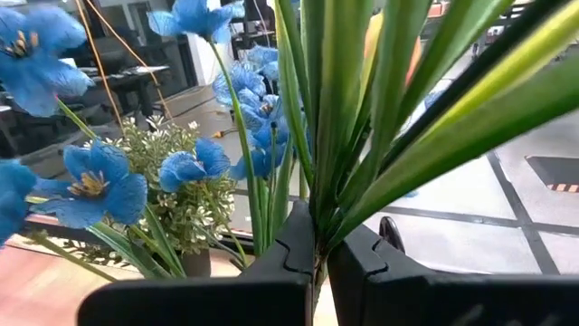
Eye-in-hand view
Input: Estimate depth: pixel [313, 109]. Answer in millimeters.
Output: 83 mm
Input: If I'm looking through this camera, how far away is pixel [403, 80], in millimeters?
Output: 70 mm
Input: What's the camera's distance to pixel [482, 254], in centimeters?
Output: 149.5 cm
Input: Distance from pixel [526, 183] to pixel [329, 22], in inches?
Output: 99.5 in
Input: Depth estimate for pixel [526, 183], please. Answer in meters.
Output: 2.020 m
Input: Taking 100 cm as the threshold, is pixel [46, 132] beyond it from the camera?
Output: yes
